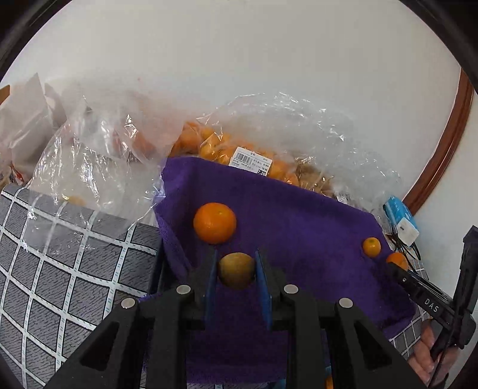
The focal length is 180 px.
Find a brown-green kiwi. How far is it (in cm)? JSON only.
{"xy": [236, 273], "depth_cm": 10.4}
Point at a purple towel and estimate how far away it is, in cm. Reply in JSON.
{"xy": [298, 227], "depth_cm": 23.0}
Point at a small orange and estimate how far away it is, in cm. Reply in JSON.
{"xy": [371, 246], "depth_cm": 22.3}
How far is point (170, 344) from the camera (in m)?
0.045
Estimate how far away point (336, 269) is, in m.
0.198
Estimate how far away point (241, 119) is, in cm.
26.9
